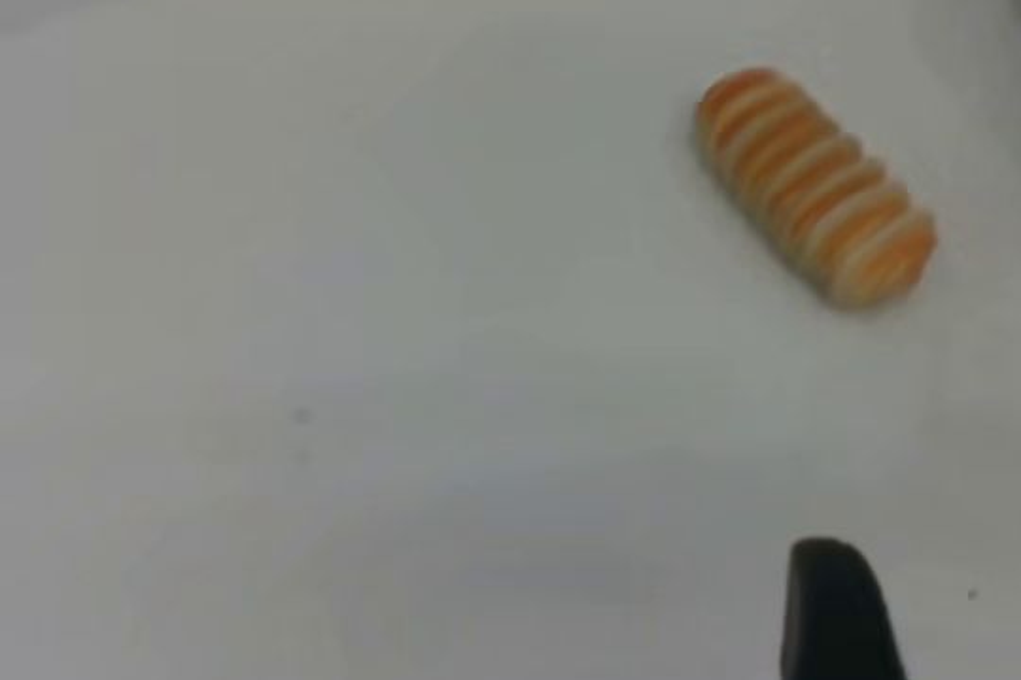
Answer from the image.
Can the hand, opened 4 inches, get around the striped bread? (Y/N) Y
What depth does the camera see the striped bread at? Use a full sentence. The range from the camera to the striped bread is 20.5 inches.
